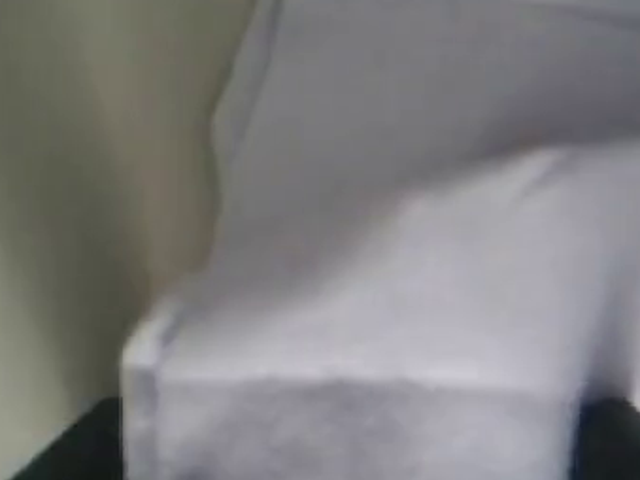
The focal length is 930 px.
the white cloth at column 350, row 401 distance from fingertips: 0.8 cm
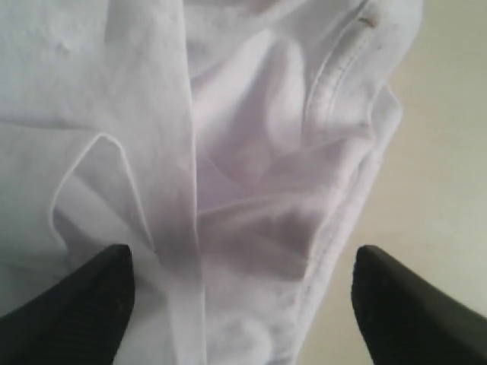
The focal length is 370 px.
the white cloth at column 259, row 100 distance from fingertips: 6.0 cm
